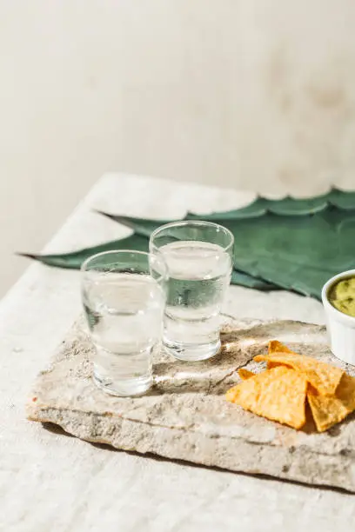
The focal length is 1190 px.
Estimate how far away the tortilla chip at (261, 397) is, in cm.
67.6
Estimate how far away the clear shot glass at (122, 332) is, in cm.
69.3
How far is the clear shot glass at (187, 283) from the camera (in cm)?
74.2
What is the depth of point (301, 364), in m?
0.686
